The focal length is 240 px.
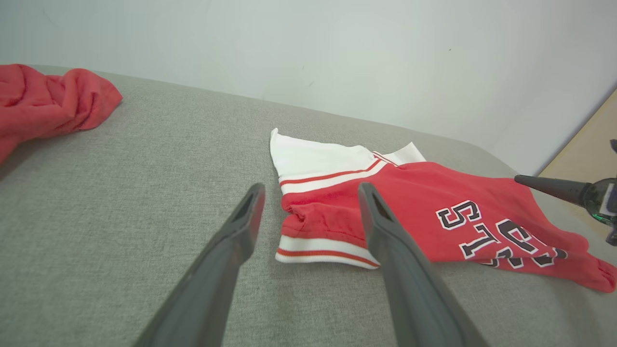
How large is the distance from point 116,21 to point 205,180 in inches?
21.04

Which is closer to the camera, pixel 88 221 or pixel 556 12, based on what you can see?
pixel 88 221

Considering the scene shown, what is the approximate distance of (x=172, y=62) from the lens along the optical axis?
53.4 cm

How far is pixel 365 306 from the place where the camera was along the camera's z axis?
0.17 meters

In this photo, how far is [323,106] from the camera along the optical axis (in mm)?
676

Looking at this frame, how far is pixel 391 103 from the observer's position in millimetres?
718

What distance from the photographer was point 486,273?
226 mm

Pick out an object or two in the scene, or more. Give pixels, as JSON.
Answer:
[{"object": "white striped band", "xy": [323, 248]}]

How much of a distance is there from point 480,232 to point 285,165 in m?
0.20

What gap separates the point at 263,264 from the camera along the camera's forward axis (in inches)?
6.42

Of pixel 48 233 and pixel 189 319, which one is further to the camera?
pixel 48 233

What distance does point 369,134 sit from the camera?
403 mm

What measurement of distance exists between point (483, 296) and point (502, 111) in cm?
89.6

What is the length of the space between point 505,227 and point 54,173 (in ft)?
1.33

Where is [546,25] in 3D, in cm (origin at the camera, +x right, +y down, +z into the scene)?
(73.2, -48.6, 65.8)

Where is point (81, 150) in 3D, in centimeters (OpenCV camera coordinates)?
(-19.2, -2.8, 18.9)

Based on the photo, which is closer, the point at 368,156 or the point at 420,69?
the point at 368,156

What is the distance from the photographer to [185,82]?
56.4 cm
